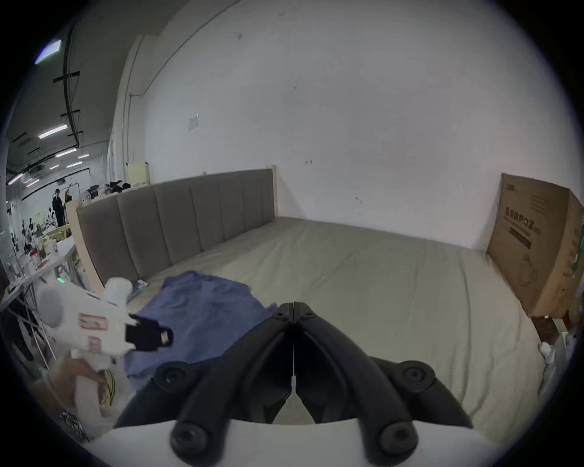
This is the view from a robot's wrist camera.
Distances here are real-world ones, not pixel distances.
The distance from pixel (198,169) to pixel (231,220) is 47.2 in.
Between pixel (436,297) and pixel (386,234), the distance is 21.2 in.
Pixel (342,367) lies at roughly 2.0 in from the camera.
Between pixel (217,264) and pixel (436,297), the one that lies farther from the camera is pixel (217,264).
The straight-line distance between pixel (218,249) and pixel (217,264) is 5.9 in.
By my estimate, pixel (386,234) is 35.1 in from the camera.
